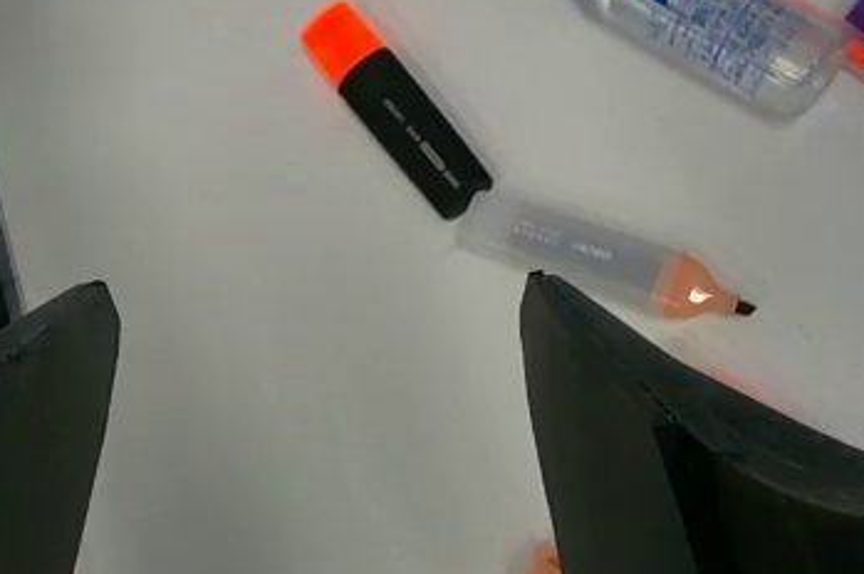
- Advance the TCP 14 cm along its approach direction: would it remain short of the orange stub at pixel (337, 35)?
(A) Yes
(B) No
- A
